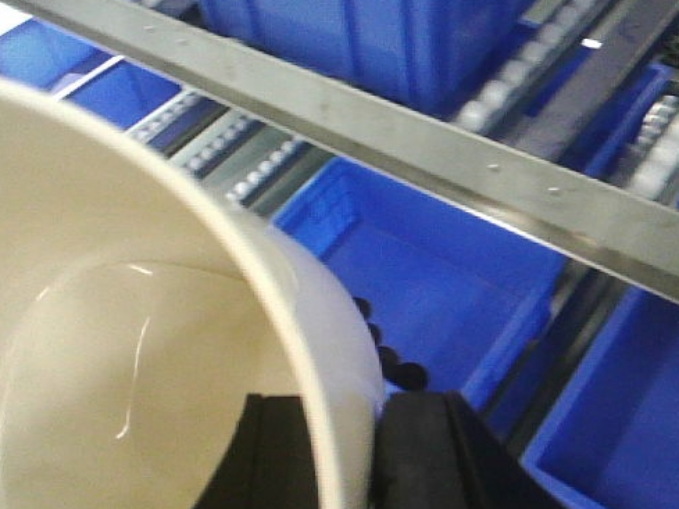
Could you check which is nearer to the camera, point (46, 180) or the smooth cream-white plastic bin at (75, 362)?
Comparing point (46, 180) with the smooth cream-white plastic bin at (75, 362), the nearer to the camera is point (46, 180).
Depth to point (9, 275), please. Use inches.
From where the picture was taken, point (9, 275) is about 6.5 inches away.
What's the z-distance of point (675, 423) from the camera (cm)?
Point (675, 423) is at a depth of 99.2 centimetres.
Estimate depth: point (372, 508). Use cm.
Relative to the camera, point (372, 508) sits at a depth of 9.7 centimetres.
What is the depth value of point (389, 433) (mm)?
The distance from the camera to point (389, 433) is 100 millimetres.
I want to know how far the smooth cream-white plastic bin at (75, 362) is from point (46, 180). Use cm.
The distance separating the smooth cream-white plastic bin at (75, 362) and point (46, 180) is roughly 5.8 centimetres.
